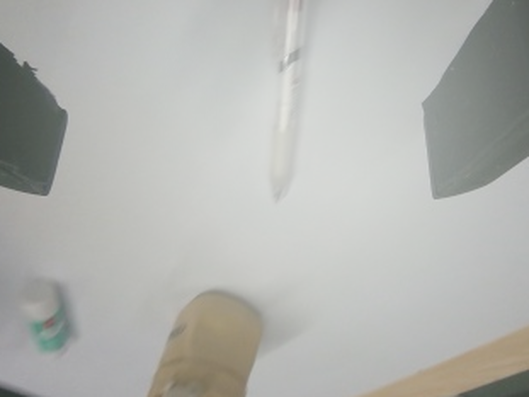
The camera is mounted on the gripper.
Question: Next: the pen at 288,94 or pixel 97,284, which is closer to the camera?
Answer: The pen at 288,94

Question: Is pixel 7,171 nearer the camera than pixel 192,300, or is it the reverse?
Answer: Pixel 7,171

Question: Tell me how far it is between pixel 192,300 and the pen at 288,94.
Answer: 7.6 inches

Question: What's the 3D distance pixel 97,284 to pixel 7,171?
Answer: 10.9 inches

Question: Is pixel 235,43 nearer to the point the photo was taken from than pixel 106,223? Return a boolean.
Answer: True

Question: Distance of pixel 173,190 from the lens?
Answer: 9.7 inches

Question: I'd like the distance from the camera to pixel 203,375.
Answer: 10.1 inches

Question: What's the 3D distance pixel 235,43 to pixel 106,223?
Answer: 6.6 inches

